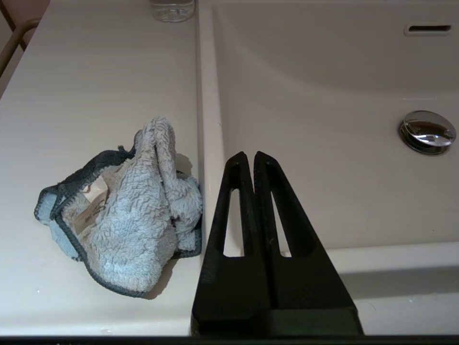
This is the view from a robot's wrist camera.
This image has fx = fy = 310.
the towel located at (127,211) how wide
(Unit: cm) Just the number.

11.6

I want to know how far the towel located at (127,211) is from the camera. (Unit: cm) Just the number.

19.8

